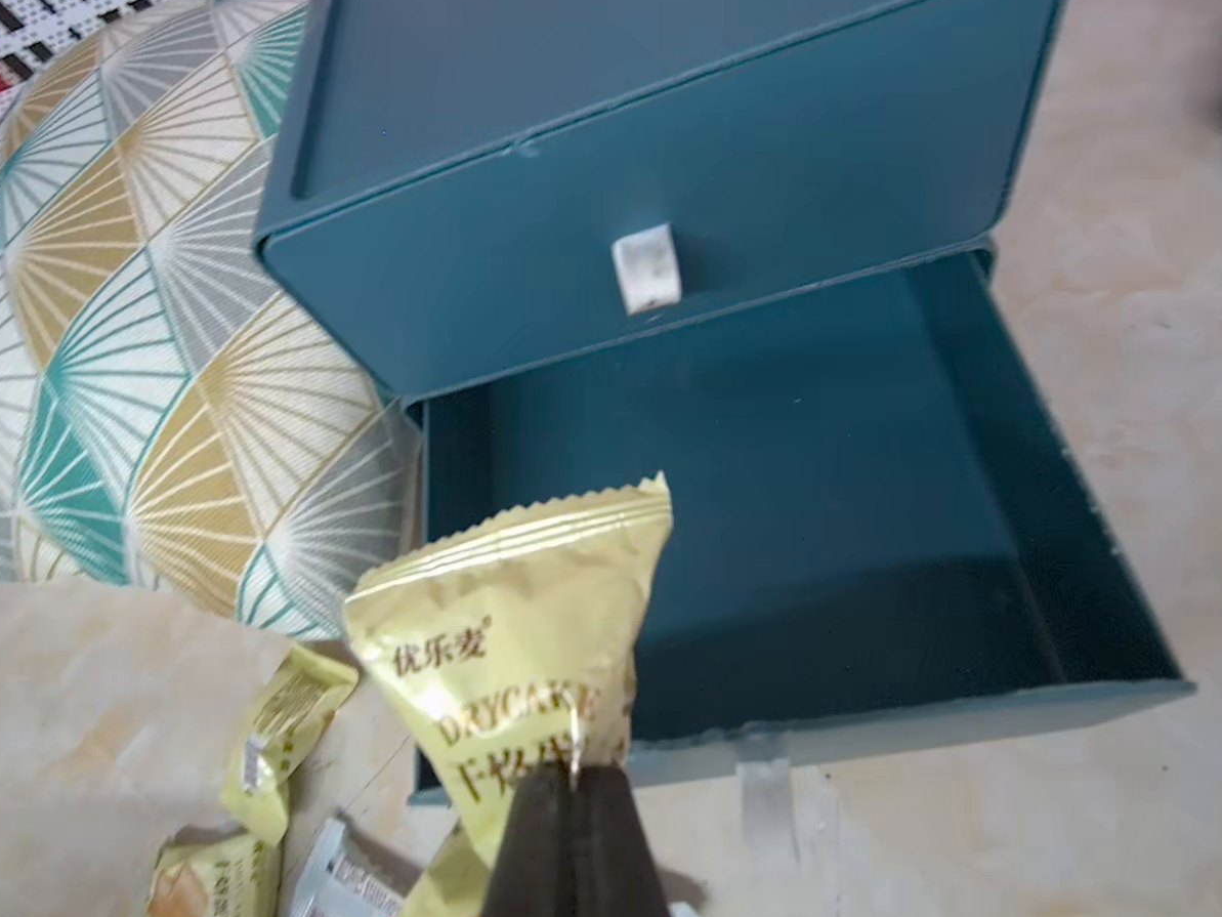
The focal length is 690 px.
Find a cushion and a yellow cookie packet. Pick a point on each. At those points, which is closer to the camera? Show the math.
Cushion: at (97, 408), depth ≈ 31.3 cm
Yellow cookie packet: at (493, 630), depth ≈ 10.2 cm
Comparison: 10.2 < 31.3
Closer: yellow cookie packet
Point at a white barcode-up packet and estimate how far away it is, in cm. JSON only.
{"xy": [343, 899], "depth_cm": 30.2}
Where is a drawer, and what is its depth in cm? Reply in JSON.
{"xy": [896, 591], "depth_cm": 23.0}
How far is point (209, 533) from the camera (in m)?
0.295
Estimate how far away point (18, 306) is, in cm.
33.2
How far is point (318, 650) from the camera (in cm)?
37.4
